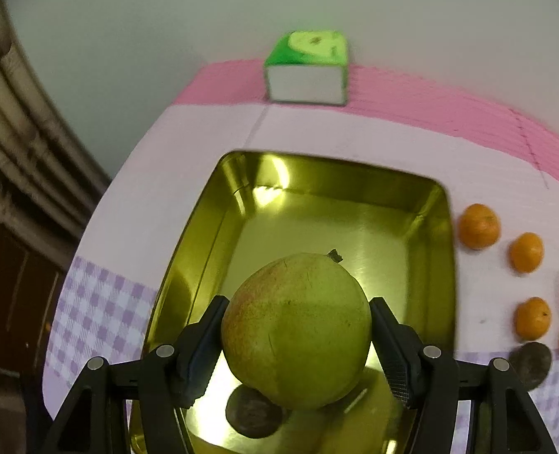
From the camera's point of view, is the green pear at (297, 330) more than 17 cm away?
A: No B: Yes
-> A
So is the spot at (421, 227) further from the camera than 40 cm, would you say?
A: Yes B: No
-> B
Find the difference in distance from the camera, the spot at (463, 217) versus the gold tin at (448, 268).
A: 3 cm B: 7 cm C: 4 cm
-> C
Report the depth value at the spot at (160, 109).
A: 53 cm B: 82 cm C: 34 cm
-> A
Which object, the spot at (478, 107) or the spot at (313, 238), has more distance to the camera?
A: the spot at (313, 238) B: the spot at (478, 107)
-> B
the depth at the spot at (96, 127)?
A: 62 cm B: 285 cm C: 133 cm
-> A
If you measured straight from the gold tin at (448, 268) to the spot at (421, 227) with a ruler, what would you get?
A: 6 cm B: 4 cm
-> A
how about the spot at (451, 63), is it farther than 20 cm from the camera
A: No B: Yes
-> B
